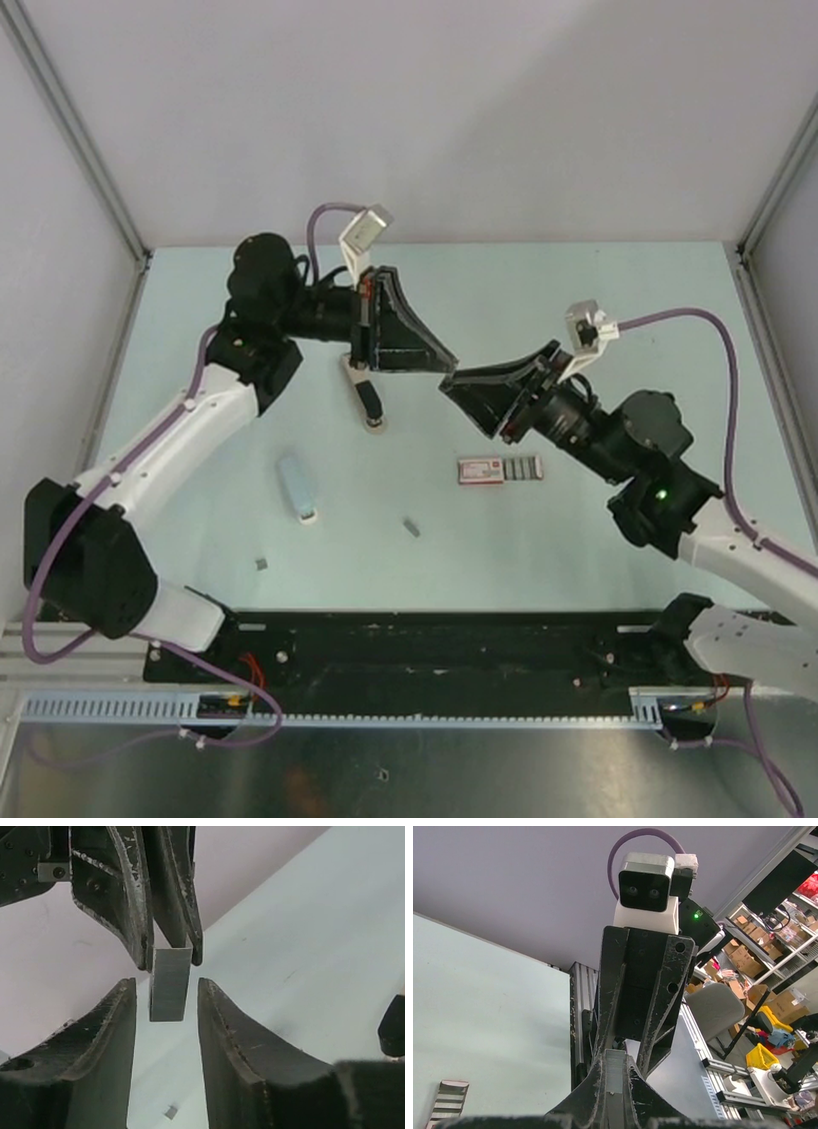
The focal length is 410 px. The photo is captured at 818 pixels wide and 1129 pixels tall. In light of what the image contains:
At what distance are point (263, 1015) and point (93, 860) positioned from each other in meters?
0.456

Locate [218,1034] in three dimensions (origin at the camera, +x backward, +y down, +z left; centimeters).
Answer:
(-9.5, 1.3, -0.3)

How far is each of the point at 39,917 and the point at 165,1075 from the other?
34.4cm

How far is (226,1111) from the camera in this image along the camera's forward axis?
0.242ft

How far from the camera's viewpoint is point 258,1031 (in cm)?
9.7

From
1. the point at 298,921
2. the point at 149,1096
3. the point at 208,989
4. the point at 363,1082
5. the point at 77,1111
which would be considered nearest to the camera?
the point at 363,1082

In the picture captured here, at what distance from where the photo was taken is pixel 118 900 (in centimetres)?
16.8

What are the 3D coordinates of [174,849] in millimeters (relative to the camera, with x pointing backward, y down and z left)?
(-149, -47, 10)

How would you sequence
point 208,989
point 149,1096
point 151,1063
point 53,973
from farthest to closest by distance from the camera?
1. point 53,973
2. point 151,1063
3. point 149,1096
4. point 208,989

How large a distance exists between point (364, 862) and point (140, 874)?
66.1 cm

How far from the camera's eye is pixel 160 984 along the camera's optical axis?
145 millimetres

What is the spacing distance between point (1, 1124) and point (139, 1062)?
2.084 ft

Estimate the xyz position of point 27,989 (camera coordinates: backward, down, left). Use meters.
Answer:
(-0.730, 0.022, 0.319)

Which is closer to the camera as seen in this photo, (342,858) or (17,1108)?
(17,1108)

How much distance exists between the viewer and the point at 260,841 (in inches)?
33.36

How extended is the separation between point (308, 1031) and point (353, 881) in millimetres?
300

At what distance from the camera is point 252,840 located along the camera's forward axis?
0.837 metres

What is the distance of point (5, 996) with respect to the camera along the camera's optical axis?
71.7cm

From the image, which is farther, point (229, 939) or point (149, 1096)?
point (229, 939)

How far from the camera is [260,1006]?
607 millimetres

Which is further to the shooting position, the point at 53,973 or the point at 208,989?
the point at 53,973

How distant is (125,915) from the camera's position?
162mm

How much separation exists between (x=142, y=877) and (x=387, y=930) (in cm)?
51.9
